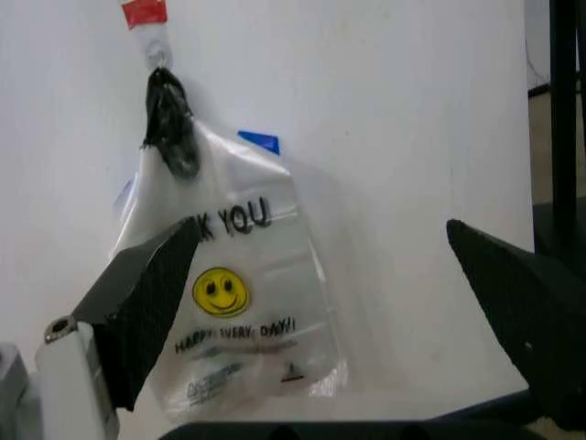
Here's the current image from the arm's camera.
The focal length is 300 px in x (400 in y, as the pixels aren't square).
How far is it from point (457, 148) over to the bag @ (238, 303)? around 382mm
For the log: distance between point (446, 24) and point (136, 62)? around 445mm
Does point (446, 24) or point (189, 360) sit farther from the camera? point (189, 360)
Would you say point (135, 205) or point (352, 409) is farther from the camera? point (352, 409)
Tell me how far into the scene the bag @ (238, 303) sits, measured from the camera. around 464mm
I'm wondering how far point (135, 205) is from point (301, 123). around 254mm
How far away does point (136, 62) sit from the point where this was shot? around 427mm
